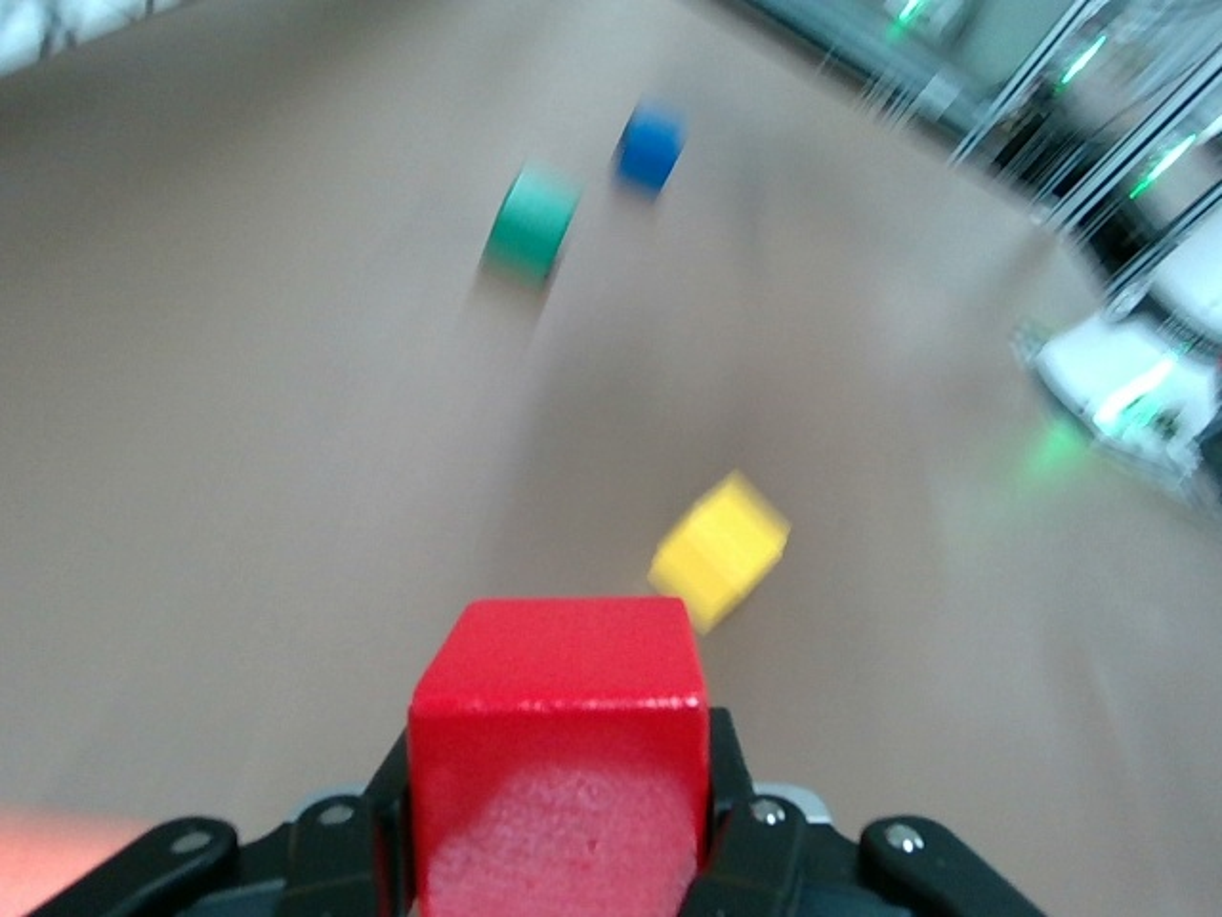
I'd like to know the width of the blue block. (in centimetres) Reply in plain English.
The blue block is approximately 5.8 cm in width.

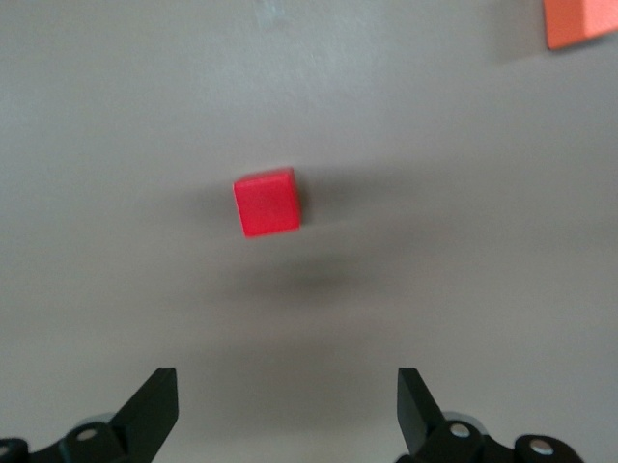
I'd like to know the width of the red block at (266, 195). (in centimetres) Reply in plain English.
The red block at (266, 195) is approximately 5.0 cm in width.

